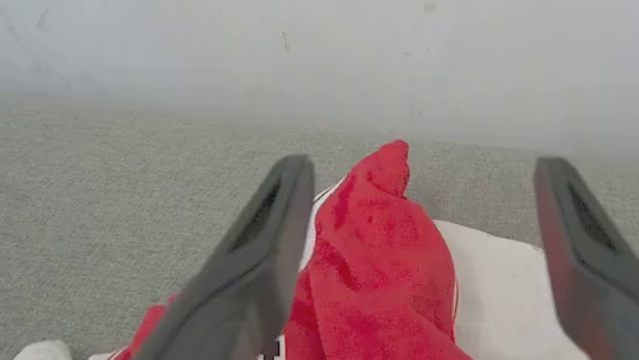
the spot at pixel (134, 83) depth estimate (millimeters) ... 593
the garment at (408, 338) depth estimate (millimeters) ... 224
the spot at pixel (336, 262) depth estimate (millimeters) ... 277
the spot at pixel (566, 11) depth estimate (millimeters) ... 416
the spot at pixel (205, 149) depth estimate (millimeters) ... 404
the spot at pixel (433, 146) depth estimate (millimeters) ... 395
